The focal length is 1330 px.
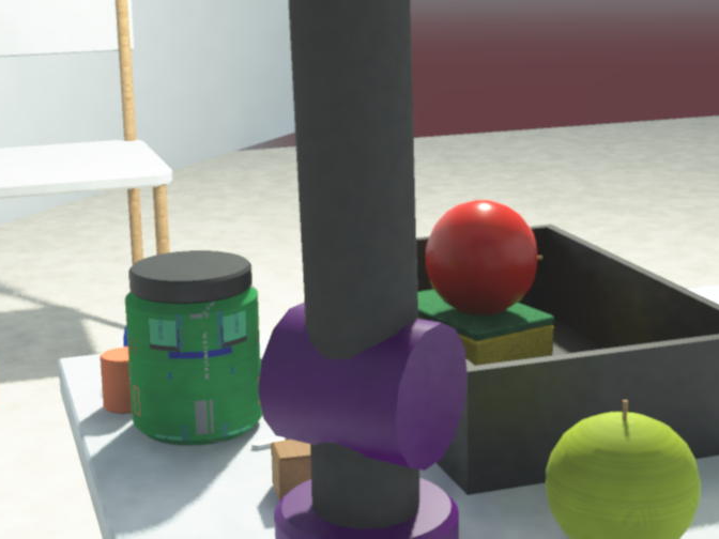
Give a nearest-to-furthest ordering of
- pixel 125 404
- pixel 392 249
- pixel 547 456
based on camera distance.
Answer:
pixel 392 249
pixel 547 456
pixel 125 404

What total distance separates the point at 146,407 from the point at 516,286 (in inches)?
10.54

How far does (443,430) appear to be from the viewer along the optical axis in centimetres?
65.1

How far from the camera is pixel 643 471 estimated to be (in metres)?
0.65

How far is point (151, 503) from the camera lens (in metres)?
0.76

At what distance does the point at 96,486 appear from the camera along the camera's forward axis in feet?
2.58

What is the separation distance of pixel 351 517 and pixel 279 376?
3.03 inches

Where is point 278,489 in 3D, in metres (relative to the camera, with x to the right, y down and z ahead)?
(-0.046, 0.125, 0.756)

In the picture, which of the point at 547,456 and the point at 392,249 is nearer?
the point at 392,249

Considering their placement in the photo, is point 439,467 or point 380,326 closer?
point 380,326

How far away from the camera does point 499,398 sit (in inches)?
29.72

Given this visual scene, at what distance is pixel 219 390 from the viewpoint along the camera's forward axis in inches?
32.62

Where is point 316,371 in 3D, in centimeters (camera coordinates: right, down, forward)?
(-2.0, 4.8, 62.9)

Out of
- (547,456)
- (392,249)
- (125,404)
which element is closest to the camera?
(392,249)

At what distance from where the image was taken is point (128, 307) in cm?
83.2

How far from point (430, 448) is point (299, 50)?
0.20 metres

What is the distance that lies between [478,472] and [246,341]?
17.2 centimetres

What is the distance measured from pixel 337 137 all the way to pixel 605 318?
17.87 inches

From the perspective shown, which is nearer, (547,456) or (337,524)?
(337,524)

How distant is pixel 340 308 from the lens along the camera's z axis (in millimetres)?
618

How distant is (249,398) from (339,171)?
0.29m

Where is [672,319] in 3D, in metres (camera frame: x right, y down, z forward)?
(0.210, 0.033, 0.903)

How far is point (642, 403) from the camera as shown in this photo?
787 mm
